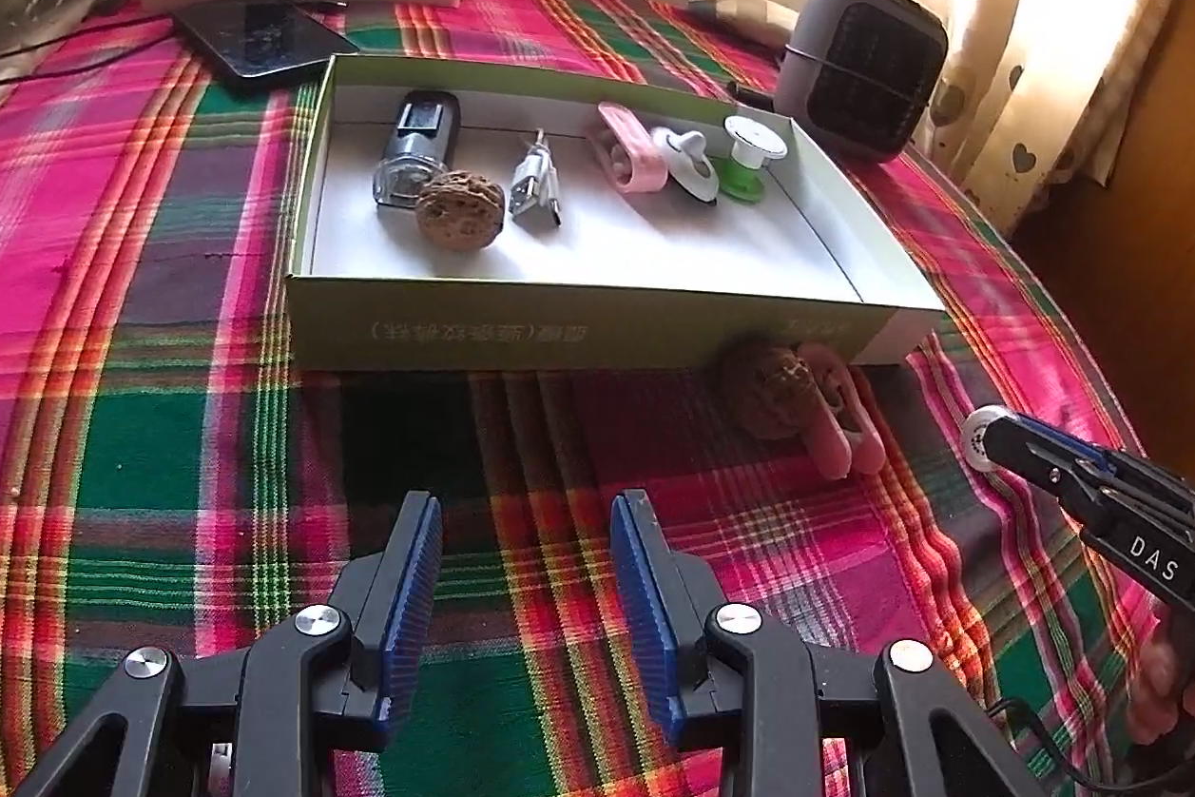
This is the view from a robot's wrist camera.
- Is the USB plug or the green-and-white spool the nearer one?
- the USB plug
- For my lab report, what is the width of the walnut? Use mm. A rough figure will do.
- roughly 30 mm
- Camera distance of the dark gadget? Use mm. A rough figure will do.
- roughly 204 mm
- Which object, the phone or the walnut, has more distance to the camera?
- the phone
